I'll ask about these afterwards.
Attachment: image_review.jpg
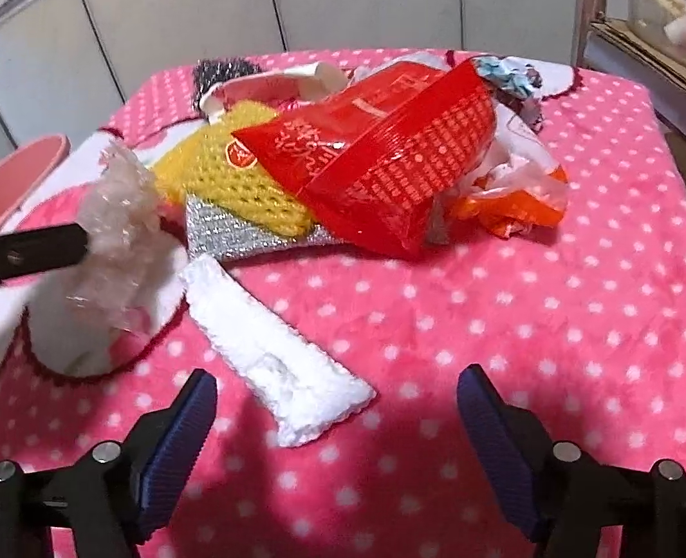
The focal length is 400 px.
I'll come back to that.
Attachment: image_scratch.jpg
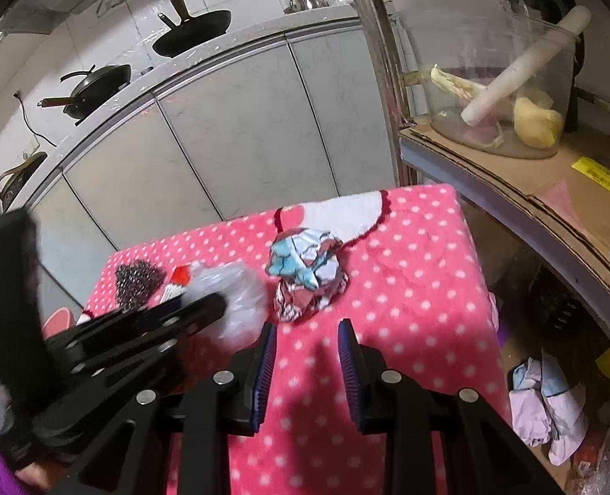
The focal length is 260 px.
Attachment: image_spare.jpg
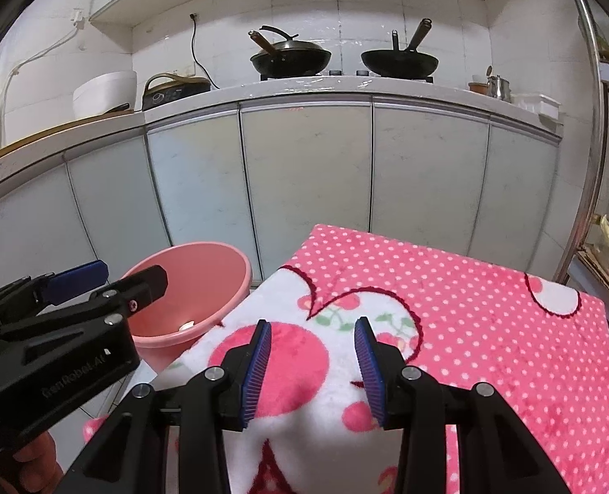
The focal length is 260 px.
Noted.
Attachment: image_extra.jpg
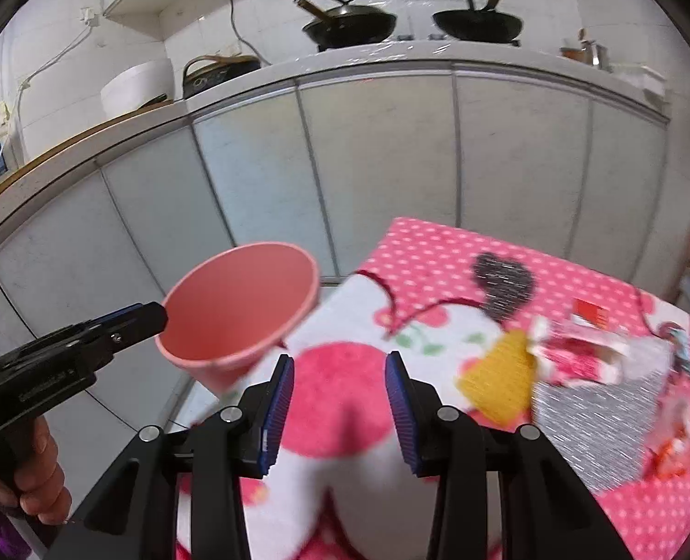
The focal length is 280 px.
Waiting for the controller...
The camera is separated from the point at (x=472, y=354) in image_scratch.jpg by 122 millimeters.
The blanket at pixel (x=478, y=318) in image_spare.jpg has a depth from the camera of 232 millimeters.
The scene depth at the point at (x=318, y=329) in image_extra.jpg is 261 millimeters.
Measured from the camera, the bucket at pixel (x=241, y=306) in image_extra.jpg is 446 millimeters away.
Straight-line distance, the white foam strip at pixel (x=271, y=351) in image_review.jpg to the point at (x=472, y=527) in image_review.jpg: 93 millimeters.
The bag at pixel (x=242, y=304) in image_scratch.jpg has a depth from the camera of 169 millimeters.
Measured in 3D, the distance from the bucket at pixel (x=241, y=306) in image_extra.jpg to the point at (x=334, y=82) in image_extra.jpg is 575 millimeters.
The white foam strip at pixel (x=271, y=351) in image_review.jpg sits 140 millimeters from the camera.
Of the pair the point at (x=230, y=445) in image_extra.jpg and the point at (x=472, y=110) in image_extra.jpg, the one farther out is the point at (x=472, y=110) in image_extra.jpg.
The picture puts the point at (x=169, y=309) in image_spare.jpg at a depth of 417 millimeters.
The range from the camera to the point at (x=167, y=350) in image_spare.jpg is 233 millimeters.
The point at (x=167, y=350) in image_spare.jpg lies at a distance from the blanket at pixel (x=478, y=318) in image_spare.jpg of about 347 millimeters.
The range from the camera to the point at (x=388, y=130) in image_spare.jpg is 664 millimeters.
